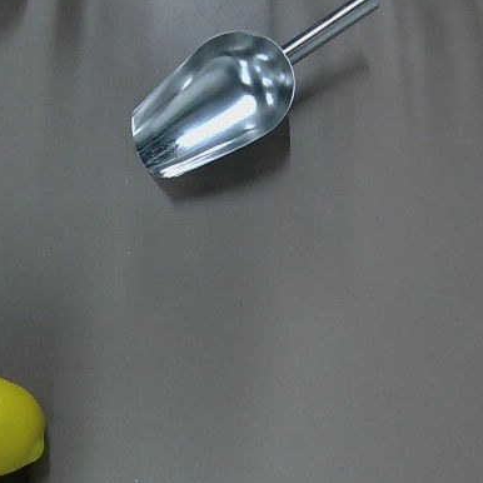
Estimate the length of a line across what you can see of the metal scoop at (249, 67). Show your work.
Actual size ≈ 8.7 cm
Opposite edges: (220, 35), (287, 110)
Size in the image = √((287 − 220)² + (110 − 35)²) = 101 px
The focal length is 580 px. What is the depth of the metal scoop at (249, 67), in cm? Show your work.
Depth = focal length × actual size ÷ size in the image = 580 × 8.7 ÷ 101 = 50.0 cm
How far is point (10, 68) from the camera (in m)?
0.522
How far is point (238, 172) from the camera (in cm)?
50.7
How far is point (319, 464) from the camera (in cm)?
45.6
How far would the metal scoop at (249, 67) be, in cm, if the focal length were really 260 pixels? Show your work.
Depth = focal length × actual size ÷ size in the image = 260 × 8.7 ÷ 101 = 22.4 cm
